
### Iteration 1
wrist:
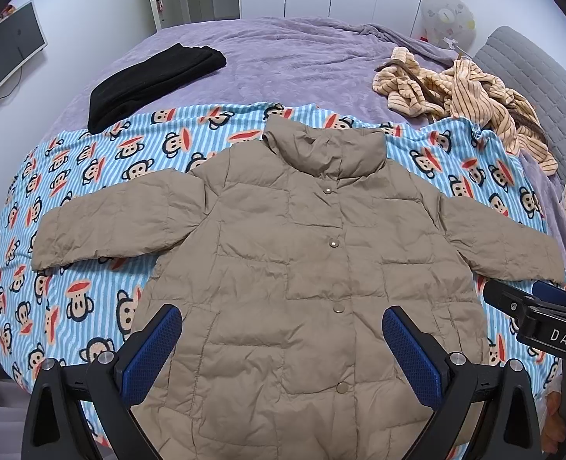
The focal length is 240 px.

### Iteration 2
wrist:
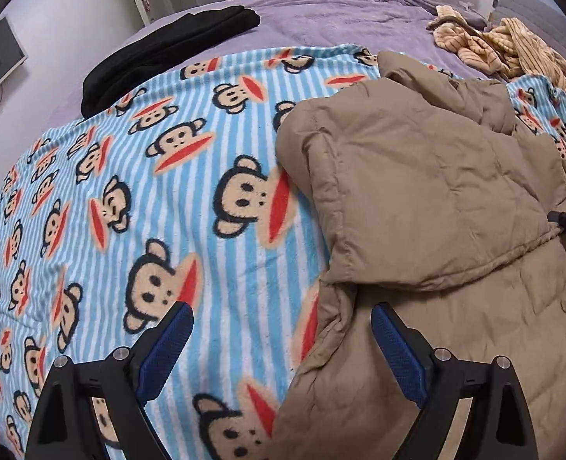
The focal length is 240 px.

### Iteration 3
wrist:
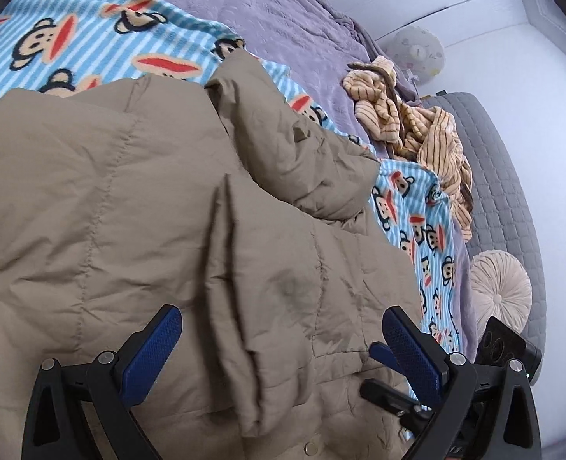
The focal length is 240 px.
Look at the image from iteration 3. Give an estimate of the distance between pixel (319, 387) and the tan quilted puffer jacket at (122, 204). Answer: Pixel (319, 387) and the tan quilted puffer jacket at (122, 204) are 208 mm apart.
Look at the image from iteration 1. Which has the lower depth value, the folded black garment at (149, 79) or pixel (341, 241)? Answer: Of the two, the folded black garment at (149, 79) and pixel (341, 241), the one nearest the camera is pixel (341, 241).
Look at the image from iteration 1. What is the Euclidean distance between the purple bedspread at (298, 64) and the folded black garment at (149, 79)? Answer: In the real scene, the purple bedspread at (298, 64) and the folded black garment at (149, 79) are separated by 474 mm, point to point.
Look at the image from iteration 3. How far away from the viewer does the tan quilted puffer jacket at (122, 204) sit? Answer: The camera's distance to the tan quilted puffer jacket at (122, 204) comes out to 95 mm.
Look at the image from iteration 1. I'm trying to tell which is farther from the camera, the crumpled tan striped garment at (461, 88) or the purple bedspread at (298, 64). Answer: Between the crumpled tan striped garment at (461, 88) and the purple bedspread at (298, 64), the more distant from the lens is the purple bedspread.
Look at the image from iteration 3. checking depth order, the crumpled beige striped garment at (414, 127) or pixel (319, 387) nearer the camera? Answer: Of the crumpled beige striped garment at (414, 127) and pixel (319, 387), nearest the camera position is pixel (319, 387).
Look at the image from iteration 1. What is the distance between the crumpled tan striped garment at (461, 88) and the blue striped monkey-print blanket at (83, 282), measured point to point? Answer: The crumpled tan striped garment at (461, 88) and the blue striped monkey-print blanket at (83, 282) sit about 956 mm from each other.
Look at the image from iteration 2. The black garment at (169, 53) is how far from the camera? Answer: From where the picture was taken, the black garment at (169, 53) is about 356 mm away.
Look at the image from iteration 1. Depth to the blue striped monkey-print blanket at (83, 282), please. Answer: The z-distance from the camera to the blue striped monkey-print blanket at (83, 282) is 306 mm.
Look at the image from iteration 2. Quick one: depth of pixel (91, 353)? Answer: By my estimate, pixel (91, 353) is 138 mm from the camera.
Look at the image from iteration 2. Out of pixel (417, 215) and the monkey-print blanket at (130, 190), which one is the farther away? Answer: Of the two, pixel (417, 215) and the monkey-print blanket at (130, 190), the farther is the monkey-print blanket at (130, 190).
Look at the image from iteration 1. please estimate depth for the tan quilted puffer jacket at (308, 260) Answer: The tan quilted puffer jacket at (308, 260) is at a depth of 333 mm.
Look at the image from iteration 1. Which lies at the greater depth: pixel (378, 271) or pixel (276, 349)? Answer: In terms of distance to the camera, between pixel (378, 271) and pixel (276, 349) the larger belongs to pixel (378, 271).
